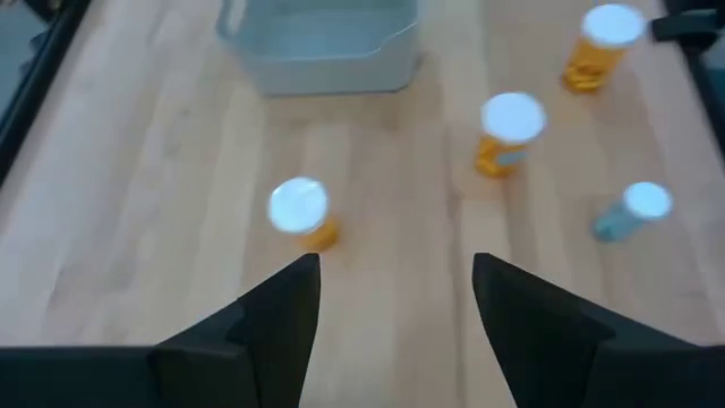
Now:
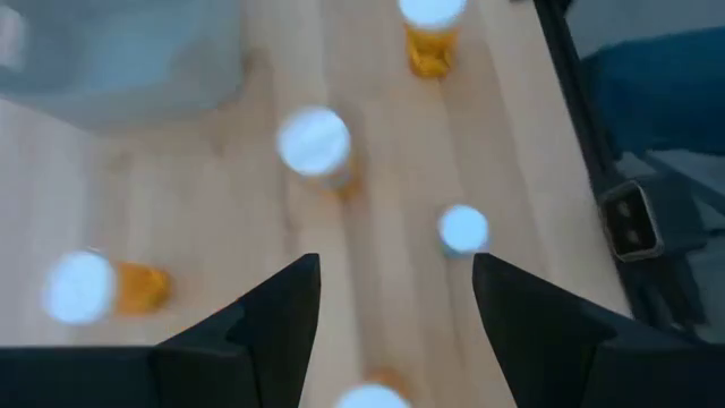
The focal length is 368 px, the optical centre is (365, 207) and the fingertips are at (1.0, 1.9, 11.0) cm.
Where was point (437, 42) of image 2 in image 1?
[603, 60]
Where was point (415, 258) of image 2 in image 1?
[570, 237]
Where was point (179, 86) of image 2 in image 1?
[375, 67]
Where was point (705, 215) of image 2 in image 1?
out of view
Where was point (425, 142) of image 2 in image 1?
[577, 143]
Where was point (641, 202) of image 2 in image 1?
out of view
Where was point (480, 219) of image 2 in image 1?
[662, 192]
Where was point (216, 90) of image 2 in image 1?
[399, 77]
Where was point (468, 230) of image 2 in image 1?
[653, 200]
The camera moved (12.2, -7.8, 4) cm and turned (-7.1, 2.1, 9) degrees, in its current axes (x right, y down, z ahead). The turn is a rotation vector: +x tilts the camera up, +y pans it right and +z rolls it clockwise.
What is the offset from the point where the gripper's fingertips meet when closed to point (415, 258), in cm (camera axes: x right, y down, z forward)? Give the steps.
In image 1: (570, 237)
Lens distortion: small
Corrected for the turn = (570, 237) rotated by (7.1, -2.1, -9) degrees = (552, 161)
Disparity in x = 552 - 415 = 137 px
Pixels from centre = 552 - 365 = 187 px
Depth = (focal length · move right - pixels from centre · move ahead) / disparity = (368 · 12.2 - 187 · 4) / 137 = (4489.6 - 748) / 137 = 3741.6 / 137 = 27.3 cm
Right of the camera = (x - centre x) · depth / focal length = (415 - 365) · 27.3 / 368 = 3.7 cm
Down from the camera = (y - centre y) · depth / focal length = (258 - 207) · 27.3 / 368 = 3.8 cm
Offset = (right, down, depth) - fingertips = (3.7, 3.8, 27.3) - (1.0, 1.9, 11.0) = (2.7, 1.9, 16.3) cm
Would closing now pinch that exact spot? no
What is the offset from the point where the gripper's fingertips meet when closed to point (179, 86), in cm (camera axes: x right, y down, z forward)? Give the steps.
In image 1: (375, 67)
Lens distortion: small
Corrected for the turn = (375, 67) rotated by (7.1, -2.1, -9) degrees = (335, 13)
Disparity in x = 335 - 179 = 156 px
Pixels from centre = 335 - 365 = -30 px
Depth = (focal length · move right - pixels from centre · move ahead) / disparity = (368 · 12.2 - (-30) · 4) / 156 = (4489.6 - (-120)) / 156 = 4609.6 / 156 = 29.5 cm
Right of the camera ≈ -15.0 cm
Down from the camera ≈ -9.8 cm
Offset = (right, down, depth) - fingertips = (-15.0, -9.8, 29.5) - (1.0, 1.9, 11.0) = (-16.0, -11.7, 18.5) cm
Would closing now pinch that exact spot? no
